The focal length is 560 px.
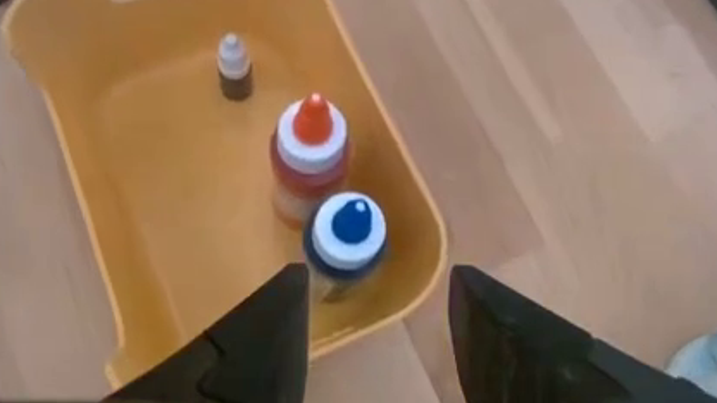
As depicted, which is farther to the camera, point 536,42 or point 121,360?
point 536,42

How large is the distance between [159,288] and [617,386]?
0.844ft

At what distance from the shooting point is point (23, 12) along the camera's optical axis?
24.5 cm

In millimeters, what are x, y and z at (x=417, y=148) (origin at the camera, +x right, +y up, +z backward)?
(34, 31, -331)

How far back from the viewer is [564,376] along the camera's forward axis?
70 millimetres

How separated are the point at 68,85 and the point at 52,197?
2.43 inches

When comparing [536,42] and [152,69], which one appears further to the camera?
[536,42]

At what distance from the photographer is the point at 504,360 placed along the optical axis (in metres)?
0.087

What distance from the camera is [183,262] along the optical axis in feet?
0.958

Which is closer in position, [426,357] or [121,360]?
[121,360]

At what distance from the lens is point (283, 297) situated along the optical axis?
8.7 centimetres

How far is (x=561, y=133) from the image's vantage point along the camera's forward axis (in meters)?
0.345

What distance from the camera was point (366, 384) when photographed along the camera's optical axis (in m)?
0.285

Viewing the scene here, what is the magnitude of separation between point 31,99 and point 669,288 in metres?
0.377

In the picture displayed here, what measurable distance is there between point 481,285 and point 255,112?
9.77 inches

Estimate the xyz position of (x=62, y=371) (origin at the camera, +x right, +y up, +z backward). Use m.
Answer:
(-0.147, -0.084, -0.270)

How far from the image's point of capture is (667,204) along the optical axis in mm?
338

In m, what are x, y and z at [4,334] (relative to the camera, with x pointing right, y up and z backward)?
(-0.178, -0.067, -0.272)

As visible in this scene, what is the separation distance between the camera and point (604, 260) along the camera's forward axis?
1.055ft

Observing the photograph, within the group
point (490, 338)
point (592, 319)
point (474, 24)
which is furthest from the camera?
point (474, 24)

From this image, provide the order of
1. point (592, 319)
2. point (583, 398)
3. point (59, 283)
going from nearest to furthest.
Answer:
point (583, 398) < point (59, 283) < point (592, 319)

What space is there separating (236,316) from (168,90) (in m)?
0.271

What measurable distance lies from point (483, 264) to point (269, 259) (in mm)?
117
